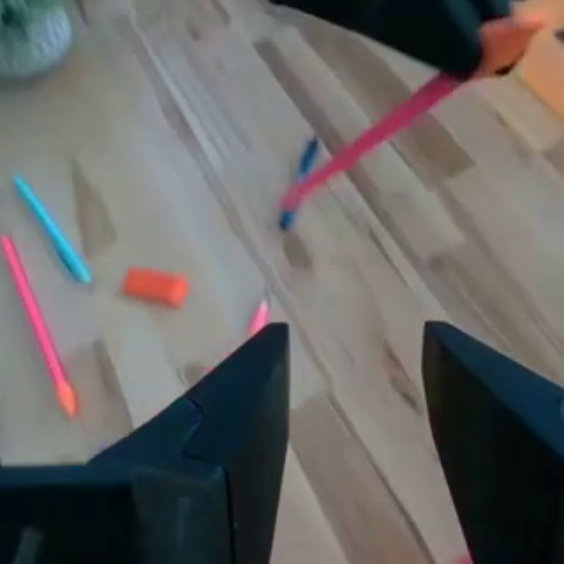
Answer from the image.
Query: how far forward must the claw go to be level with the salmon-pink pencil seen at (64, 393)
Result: Approximately 24 centimetres.
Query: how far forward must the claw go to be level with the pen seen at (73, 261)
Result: Approximately 32 centimetres.
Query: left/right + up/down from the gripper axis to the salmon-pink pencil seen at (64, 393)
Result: It's 18 centimetres left and 18 centimetres down.
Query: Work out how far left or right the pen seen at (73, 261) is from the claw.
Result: Maybe 20 centimetres left.
